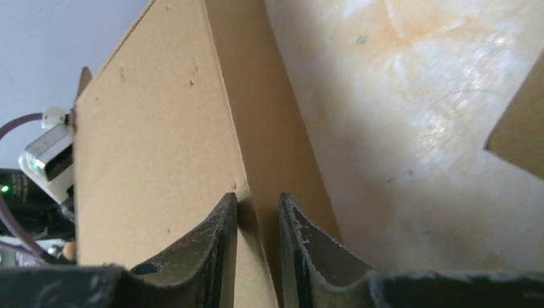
Which is at less depth: pixel (x=211, y=19) or pixel (x=493, y=31)?
Answer: pixel (x=493, y=31)
What's the distance to pixel (x=464, y=83) from the camera position?
Answer: 119 mm
In terms of depth, which comes first from the camera: pixel (x=415, y=303) or pixel (x=309, y=9)?
Answer: pixel (x=415, y=303)
Could you estimate how far pixel (x=43, y=96) is from the camera?
Answer: 728 mm
How far is pixel (x=309, y=9) from pixel (x=493, y=31)?
Answer: 109 mm
